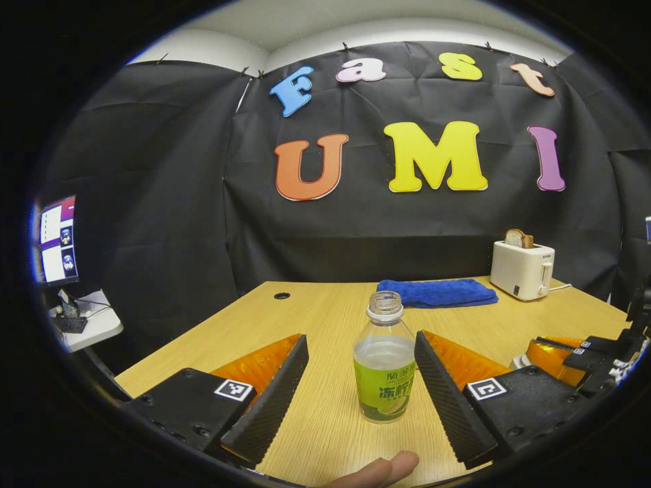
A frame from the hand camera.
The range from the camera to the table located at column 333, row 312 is 497 mm.
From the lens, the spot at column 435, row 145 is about 559 mm away.
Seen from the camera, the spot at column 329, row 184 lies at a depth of 703 mm.
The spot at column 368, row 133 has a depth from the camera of 642 mm.
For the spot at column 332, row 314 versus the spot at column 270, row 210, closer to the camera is the spot at column 332, row 314.
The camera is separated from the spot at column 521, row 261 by 370 mm.
